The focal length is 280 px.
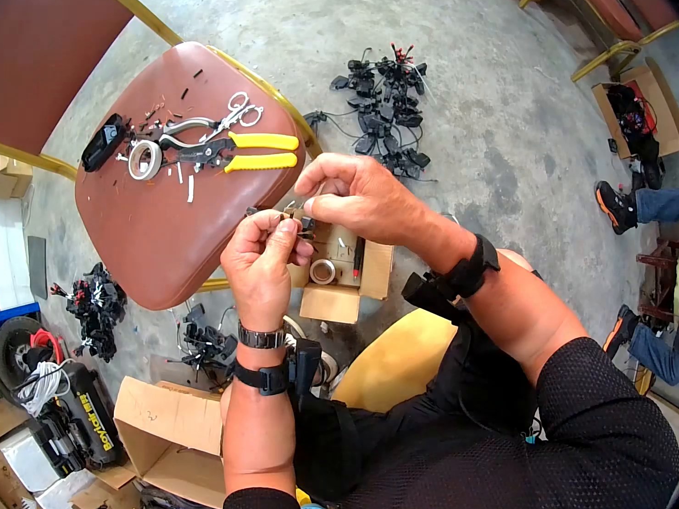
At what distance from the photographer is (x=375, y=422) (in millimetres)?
453

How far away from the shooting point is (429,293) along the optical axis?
29.9cm

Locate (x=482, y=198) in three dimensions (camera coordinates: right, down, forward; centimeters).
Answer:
(43.9, -16.9, 77.1)

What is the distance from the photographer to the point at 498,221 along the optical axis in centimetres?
77.4

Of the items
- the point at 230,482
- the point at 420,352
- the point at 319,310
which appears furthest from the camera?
the point at 319,310

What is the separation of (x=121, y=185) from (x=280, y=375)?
38.6 cm

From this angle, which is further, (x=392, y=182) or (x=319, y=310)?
(x=319, y=310)

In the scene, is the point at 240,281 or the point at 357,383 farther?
the point at 357,383

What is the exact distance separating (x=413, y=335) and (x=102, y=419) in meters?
1.349

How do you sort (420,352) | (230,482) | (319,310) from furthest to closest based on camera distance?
(319,310)
(420,352)
(230,482)

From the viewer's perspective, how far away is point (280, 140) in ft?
1.068

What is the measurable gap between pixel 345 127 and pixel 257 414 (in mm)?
757

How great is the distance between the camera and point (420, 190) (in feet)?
2.628

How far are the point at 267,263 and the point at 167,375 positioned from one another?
929 millimetres

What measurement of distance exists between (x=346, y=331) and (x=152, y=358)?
744mm

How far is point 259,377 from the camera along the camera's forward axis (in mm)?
275

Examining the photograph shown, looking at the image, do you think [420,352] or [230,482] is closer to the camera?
[230,482]

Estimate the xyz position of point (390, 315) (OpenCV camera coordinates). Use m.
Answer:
(0.147, 0.174, 0.791)

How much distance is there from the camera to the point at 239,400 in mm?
277

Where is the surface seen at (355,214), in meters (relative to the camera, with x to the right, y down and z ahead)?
(0.014, -0.035, 0.247)

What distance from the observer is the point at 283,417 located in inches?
11.43

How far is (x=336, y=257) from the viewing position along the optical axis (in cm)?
78.9

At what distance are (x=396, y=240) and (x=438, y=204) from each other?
0.584 meters
